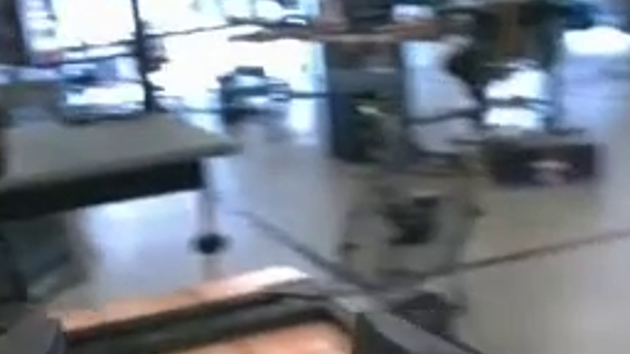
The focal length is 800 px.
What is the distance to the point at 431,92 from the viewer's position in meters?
4.922

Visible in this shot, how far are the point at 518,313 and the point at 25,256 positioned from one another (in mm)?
1637

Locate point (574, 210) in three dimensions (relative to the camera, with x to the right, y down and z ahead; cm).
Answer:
(111.9, 15.4, 388.0)

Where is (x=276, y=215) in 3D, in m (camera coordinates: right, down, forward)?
(-0.212, 0.198, 4.178)

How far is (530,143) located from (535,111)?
1.505 feet

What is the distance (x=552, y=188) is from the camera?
4.248 m

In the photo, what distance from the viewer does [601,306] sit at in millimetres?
2876

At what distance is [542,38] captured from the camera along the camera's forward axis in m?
4.638

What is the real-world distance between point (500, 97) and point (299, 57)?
4.726 feet

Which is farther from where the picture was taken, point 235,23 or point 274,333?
point 235,23

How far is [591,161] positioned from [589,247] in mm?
1009

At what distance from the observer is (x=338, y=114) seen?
201.90 inches

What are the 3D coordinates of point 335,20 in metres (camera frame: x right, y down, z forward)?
(0.106, -1.008, 5.357)

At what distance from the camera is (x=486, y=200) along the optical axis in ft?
13.473

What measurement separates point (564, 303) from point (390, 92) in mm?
2326

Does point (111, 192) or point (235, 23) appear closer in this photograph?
point (111, 192)

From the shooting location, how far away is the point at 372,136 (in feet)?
16.417

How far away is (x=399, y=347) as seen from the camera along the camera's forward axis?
0.314 ft

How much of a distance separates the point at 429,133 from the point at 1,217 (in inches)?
154.83

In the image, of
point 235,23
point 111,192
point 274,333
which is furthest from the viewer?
point 235,23

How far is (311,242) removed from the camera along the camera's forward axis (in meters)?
3.738

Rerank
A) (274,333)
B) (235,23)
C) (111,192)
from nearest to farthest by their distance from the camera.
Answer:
(274,333)
(111,192)
(235,23)
